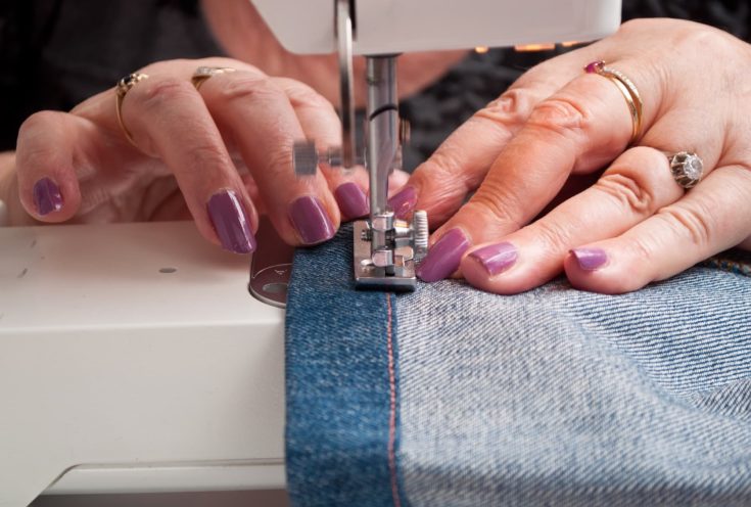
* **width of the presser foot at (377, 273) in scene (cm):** 2.0
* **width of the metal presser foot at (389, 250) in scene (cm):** 2.2
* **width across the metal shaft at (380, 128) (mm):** 7
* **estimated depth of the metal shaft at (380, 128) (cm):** 33.4
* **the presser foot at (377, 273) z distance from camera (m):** 0.343
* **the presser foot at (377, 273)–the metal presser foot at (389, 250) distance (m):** 0.007
